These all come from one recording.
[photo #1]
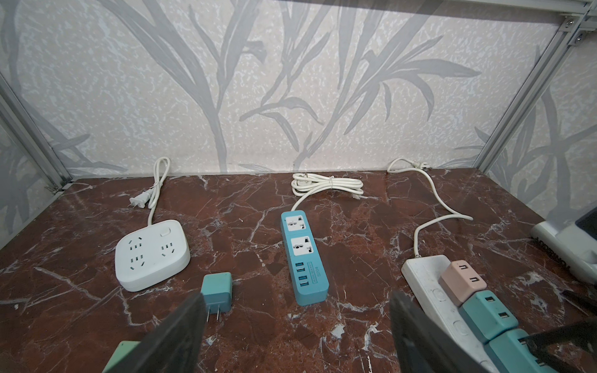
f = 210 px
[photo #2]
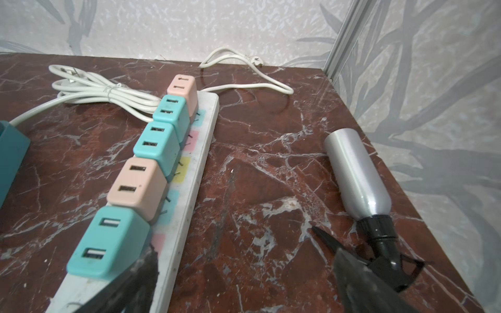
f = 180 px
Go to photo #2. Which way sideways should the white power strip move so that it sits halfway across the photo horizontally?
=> right
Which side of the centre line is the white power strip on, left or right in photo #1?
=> right
